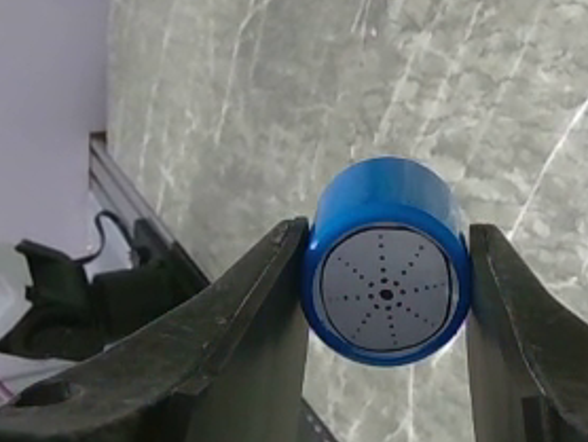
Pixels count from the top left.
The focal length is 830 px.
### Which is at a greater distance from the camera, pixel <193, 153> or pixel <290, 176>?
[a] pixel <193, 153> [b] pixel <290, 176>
[a]

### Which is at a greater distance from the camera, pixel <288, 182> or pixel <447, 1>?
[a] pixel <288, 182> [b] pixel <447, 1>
[a]

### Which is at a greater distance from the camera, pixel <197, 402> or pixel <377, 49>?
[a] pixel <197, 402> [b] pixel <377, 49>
[b]

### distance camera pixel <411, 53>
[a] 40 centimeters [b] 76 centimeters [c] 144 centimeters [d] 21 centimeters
[a]

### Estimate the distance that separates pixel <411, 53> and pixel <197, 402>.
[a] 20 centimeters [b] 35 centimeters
[b]

